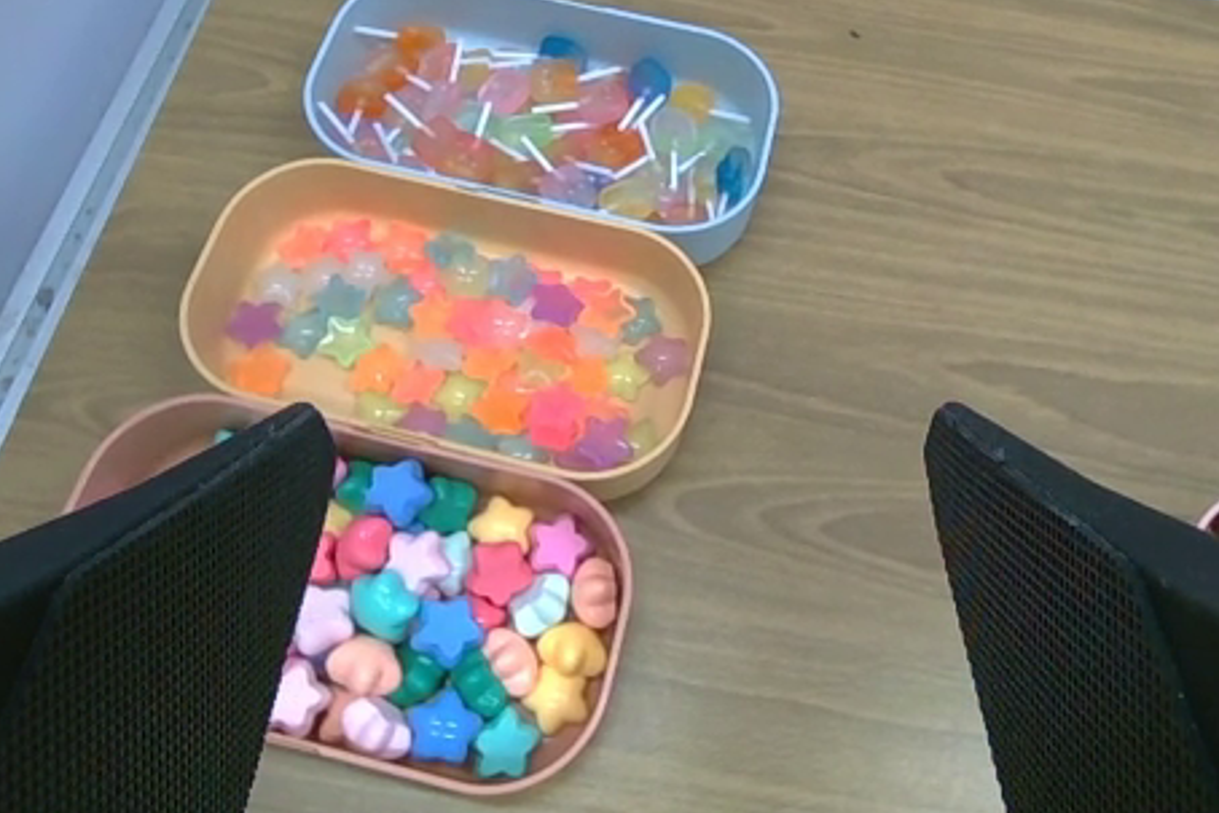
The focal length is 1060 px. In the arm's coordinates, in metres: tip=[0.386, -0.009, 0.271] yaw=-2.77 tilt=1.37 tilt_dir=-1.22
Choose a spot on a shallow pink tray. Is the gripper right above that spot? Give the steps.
Shallow pink tray: pixel (167, 433)
Spot straight below the gripper: (596, 678)
Error right in the image ≈ -0.154 m
Error up in the image ≈ 0.081 m
Image right, in the arm's axes = (cos(yaw), sin(yaw)) = (cos(-2.77), sin(-2.77)) = (-0.932, -0.363)
Image up, in the arm's axes = (-sin(yaw), cos(yaw)) = (0.363, -0.932)
Move = error right · image right + error up · image up = -0.154 · (-0.932, -0.363) + 0.081 · (0.363, -0.932) = (0.173, -0.020) m
Goal = tip + move = (0.386, -0.009) + (0.173, -0.020) = (0.559, -0.029) m
Length of the move = √(0.173² + (-0.020)²) = 0.174 m
Lined up (within 0.02 m)? 0.174 ≥ 0.02, so no
